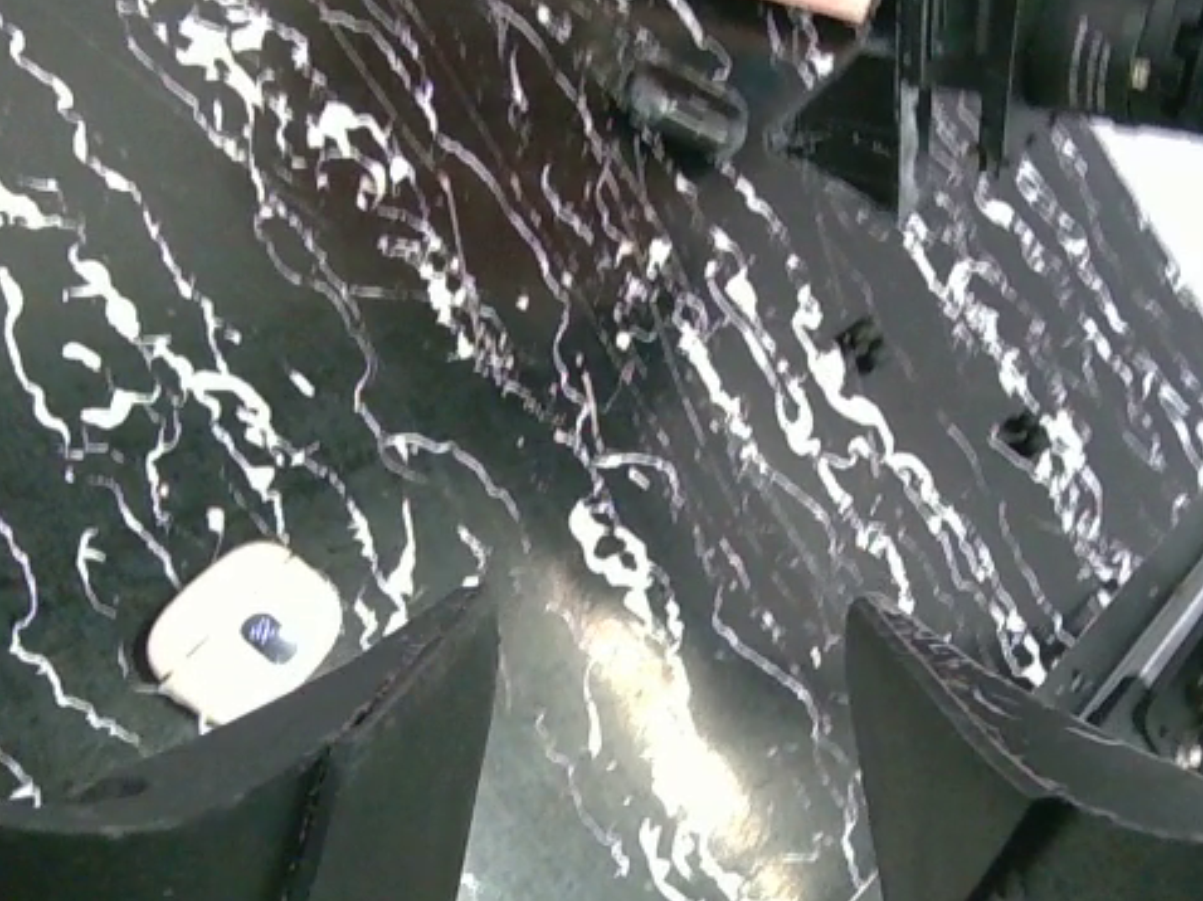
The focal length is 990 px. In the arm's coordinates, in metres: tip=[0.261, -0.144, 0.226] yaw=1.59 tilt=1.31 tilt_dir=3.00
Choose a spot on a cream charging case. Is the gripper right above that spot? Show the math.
Cream charging case: at (250, 630)
Where the gripper would land: (330, 761)
Error right in the image ~ -0.034 m
Error up in the image ~ 0.034 m
Image right, in the arm's axes = (cos(yaw), sin(yaw)) = (cos(1.59), sin(1.59)) = (-0.019, 1.000)
Image up, in the arm's axes = (-sin(yaw), cos(yaw)) = (-1.000, -0.019)
Move = error right * image right + error up * image up = -0.034 * (-0.019, 1.000) + 0.034 * (-1.000, -0.019) = (-0.033, -0.035) m
Target = tip + move = (0.261, -0.144) + (-0.033, -0.035) = (0.228, -0.179) m
Distance to move = sqrt((-0.033)**2 + (-0.035)**2) = 0.048 m
Lined up (within 0.02 m)? 0.048 >= 0.02, so no
